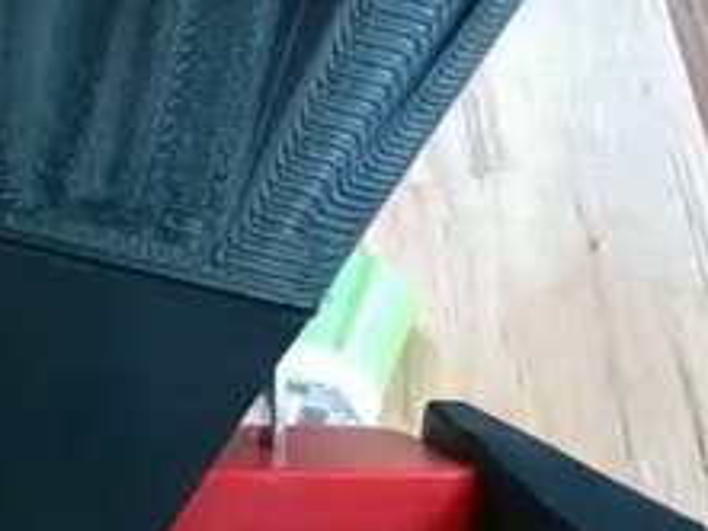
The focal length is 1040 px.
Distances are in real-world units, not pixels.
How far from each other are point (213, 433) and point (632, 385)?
19.7cm

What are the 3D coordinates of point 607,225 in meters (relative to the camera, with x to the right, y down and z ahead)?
(0.061, -0.010, 0.283)

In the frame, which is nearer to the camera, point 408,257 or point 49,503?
point 49,503

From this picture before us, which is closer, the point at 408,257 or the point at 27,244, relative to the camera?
the point at 27,244

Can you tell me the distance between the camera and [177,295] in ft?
0.24

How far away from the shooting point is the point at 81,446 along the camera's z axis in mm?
75

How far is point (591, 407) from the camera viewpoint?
0.26 meters

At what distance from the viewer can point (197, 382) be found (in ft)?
0.24

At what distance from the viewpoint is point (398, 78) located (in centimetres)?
6.9

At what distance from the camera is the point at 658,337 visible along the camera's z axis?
0.26 m

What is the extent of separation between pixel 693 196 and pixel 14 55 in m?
0.24

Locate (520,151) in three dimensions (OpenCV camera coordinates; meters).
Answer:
(0.043, -0.031, 0.302)

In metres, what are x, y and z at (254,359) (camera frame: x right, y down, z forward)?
(-0.007, 0.007, 0.074)

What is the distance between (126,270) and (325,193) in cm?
1.5

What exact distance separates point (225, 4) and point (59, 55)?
1.1 cm

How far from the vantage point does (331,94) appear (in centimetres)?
6.8

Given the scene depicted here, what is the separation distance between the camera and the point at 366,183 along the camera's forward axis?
7.1 cm

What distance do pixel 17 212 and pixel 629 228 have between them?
0.23 m

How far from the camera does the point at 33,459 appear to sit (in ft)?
0.24

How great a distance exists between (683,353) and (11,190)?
216mm
